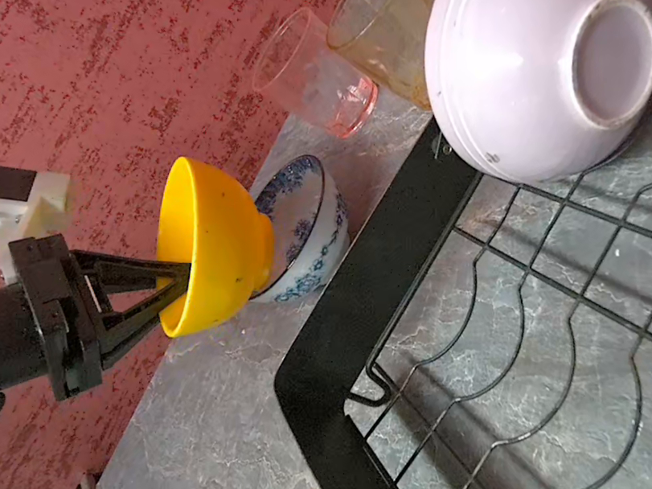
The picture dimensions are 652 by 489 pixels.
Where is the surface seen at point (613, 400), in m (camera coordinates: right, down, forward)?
(0.122, 0.063, 0.211)

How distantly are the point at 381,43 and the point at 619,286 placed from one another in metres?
0.231

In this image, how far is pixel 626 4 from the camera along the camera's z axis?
0.630ft

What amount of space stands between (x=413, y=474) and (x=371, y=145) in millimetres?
283

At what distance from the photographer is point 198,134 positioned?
70.8 cm

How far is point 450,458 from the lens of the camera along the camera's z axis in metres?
0.273

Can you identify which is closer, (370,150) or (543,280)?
(543,280)

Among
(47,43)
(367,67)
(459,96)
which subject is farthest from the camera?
(47,43)

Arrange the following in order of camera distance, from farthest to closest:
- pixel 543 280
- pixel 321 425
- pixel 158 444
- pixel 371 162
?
pixel 158 444, pixel 371 162, pixel 321 425, pixel 543 280

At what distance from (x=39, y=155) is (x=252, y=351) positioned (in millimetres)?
317

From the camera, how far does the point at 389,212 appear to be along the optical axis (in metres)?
0.293

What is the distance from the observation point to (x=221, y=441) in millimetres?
480

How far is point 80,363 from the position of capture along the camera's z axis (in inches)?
14.96

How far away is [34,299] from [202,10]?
44.5 centimetres

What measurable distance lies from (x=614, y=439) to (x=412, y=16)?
0.284 meters

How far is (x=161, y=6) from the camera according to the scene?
0.672m

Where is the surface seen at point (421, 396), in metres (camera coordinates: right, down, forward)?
(0.057, 0.082, 0.309)

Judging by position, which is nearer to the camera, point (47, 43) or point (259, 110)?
point (47, 43)

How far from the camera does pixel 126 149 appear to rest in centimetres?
67.7

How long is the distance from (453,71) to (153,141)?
529 millimetres

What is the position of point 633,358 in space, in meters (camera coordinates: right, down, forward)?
(0.131, 0.046, 0.209)

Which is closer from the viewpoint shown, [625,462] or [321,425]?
[625,462]

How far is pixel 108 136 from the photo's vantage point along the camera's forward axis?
66.7 centimetres
